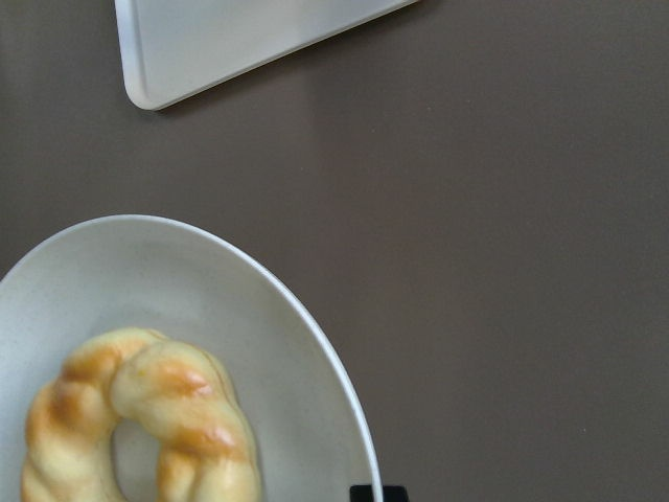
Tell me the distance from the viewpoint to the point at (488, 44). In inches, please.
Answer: 12.3
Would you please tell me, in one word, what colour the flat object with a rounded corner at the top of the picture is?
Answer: White
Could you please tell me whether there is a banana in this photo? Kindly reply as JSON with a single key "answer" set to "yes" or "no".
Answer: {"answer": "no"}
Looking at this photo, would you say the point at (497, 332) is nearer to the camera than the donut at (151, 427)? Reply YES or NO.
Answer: NO.
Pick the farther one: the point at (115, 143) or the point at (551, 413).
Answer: point at (115, 143)
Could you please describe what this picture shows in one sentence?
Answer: A ring-shaped, twisted bread or donut with golden-brown patches sits in a pale round dish on a dark grey-brown surface, with part of a white tray-like object at the top.
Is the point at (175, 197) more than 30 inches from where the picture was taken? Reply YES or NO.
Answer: NO.
